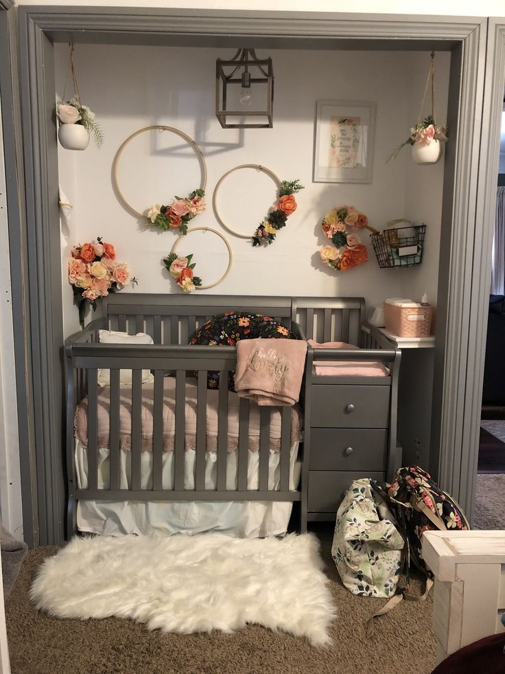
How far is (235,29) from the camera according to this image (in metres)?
2.16

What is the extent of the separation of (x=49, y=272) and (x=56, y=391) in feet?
1.56

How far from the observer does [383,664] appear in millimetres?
1780

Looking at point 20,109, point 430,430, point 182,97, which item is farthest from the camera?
point 182,97

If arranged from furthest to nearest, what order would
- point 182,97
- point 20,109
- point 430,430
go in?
point 182,97, point 430,430, point 20,109

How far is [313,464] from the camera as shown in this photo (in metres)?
2.48

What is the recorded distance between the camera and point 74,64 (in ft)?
9.89

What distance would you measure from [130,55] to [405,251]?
1.73 m

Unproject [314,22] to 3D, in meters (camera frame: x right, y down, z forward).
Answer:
(0.23, -1.15, 2.16)

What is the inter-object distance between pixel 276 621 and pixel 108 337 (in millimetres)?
1588

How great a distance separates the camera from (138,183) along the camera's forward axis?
3141mm

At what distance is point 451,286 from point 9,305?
1.71 m

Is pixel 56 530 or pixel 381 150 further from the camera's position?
pixel 381 150

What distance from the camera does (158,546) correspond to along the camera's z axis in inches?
92.7

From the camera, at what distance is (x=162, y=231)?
125 inches

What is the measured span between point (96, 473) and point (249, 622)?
0.89 meters

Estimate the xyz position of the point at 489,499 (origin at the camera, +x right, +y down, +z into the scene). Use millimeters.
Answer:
(1204, 826, 2986)

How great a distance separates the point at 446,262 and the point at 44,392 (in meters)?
1.67

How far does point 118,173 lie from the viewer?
3.12 meters

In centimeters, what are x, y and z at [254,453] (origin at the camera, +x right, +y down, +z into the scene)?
(1, 49, 247)

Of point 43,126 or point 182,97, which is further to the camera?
point 182,97

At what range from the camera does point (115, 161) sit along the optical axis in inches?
122
